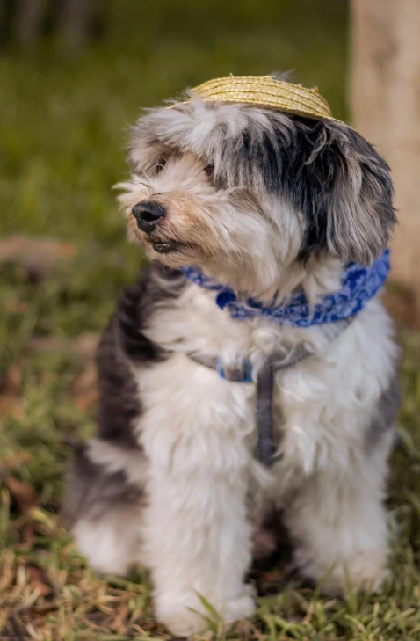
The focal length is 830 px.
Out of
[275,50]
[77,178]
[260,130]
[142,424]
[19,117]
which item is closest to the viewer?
[260,130]

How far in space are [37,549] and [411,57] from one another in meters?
2.72

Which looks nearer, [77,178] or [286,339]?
[286,339]

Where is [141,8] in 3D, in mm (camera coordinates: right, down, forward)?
(-1001, -4528, 12066)

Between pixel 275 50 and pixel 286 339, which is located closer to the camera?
pixel 286 339

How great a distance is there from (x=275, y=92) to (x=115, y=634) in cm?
165

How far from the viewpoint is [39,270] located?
444cm

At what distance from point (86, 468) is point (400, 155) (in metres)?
2.22

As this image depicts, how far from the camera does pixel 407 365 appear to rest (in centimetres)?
379

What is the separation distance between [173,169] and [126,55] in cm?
729

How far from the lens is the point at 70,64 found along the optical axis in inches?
335

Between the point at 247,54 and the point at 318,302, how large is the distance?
7537 mm

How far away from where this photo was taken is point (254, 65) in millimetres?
8561

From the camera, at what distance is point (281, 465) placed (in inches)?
94.9

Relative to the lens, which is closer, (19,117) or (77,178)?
(77,178)

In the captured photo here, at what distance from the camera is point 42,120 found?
662 centimetres

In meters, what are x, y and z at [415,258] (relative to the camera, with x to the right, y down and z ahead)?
(1.01, -0.31, 4.11)

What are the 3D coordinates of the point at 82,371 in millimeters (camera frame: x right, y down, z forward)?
(-606, 242, 3947)

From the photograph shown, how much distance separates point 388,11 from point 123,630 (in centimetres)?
300

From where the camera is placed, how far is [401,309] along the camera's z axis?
13.8ft

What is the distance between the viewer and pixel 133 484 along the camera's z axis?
106 inches

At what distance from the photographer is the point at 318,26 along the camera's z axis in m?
12.1

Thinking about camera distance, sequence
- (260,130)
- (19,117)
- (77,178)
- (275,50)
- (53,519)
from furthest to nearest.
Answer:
(275,50) → (19,117) → (77,178) → (53,519) → (260,130)
